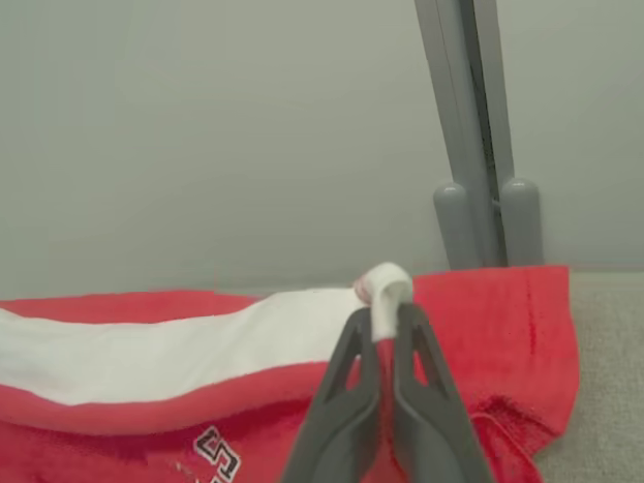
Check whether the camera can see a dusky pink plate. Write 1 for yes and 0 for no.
0
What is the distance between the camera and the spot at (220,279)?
76.8 centimeters.
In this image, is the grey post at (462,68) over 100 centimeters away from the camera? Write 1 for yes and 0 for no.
0
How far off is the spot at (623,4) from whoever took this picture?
38.6 centimeters.
